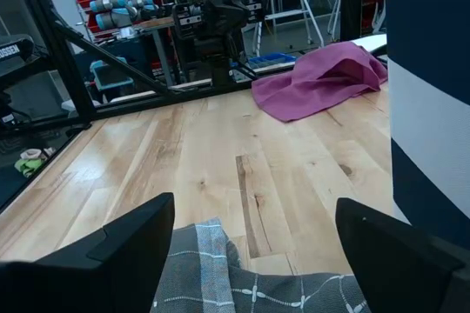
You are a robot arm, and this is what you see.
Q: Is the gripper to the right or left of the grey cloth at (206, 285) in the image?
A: Right.
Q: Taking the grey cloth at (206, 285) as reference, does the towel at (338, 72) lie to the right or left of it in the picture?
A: Right.
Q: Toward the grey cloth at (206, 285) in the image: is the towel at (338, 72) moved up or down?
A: Down.
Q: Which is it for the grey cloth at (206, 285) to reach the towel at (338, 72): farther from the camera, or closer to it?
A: Farther.
